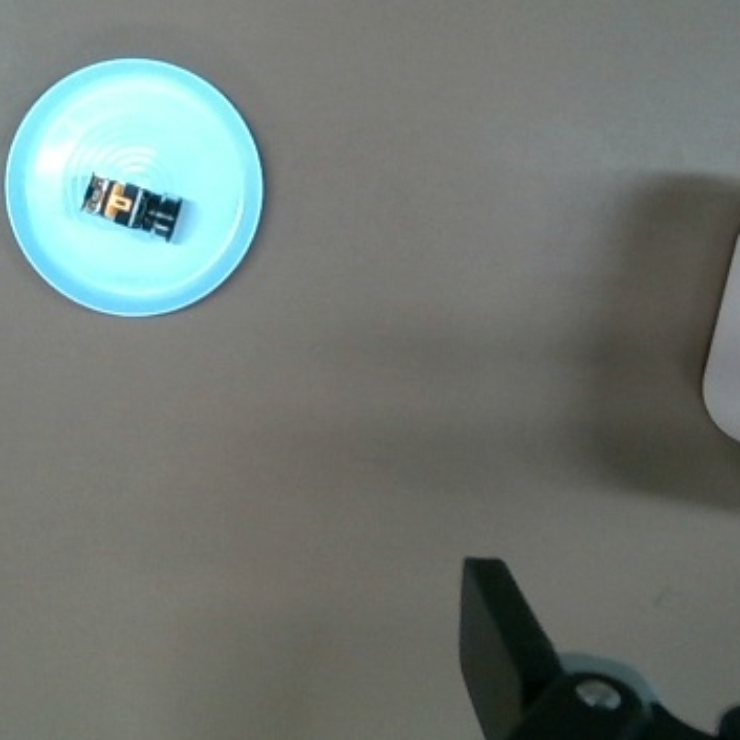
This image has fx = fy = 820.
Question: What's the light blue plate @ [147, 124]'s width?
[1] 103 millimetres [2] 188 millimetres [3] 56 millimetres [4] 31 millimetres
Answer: 2

